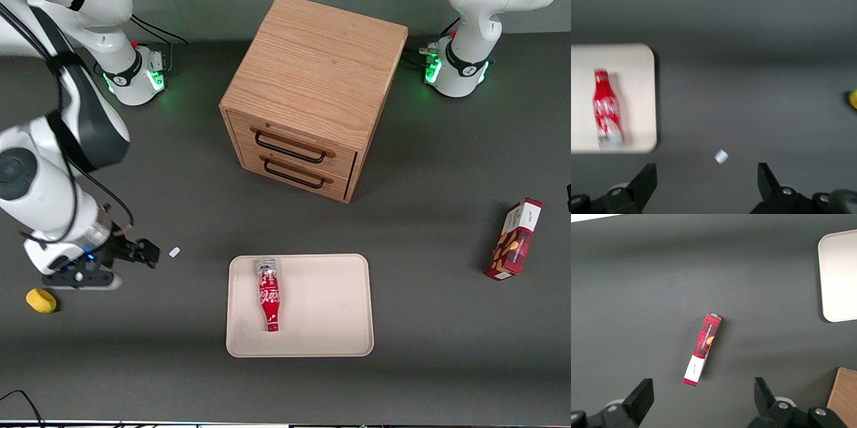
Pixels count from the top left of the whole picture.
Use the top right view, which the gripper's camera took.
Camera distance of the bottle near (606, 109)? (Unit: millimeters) 405 mm
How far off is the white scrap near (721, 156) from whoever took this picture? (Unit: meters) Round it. 0.44 m
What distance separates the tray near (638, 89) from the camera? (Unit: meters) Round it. 0.44 m
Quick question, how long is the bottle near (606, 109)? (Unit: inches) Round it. 7 in
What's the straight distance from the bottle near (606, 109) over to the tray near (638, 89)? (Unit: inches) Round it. 3 in
